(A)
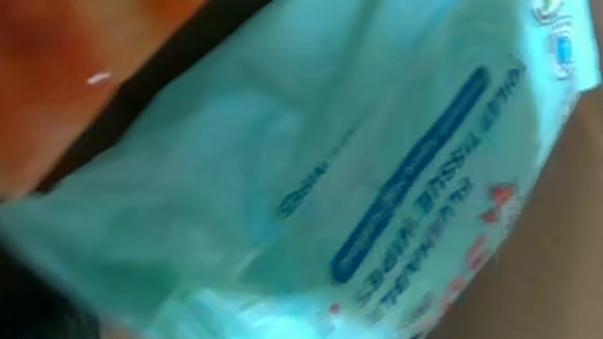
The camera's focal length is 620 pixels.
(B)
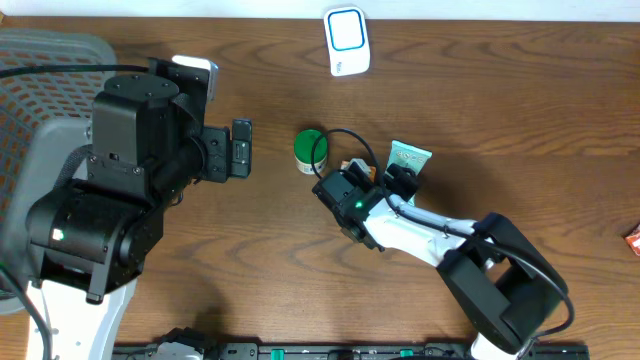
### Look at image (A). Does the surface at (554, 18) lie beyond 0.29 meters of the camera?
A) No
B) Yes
A

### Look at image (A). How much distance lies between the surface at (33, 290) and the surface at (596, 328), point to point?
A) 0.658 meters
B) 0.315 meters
B

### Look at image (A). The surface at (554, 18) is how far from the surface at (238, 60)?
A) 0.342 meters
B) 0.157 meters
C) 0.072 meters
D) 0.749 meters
C

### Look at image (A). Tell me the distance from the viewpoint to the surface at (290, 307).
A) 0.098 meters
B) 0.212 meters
A

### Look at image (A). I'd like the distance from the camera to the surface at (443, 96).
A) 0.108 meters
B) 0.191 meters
A

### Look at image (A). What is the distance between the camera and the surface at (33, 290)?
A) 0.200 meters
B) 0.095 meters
B

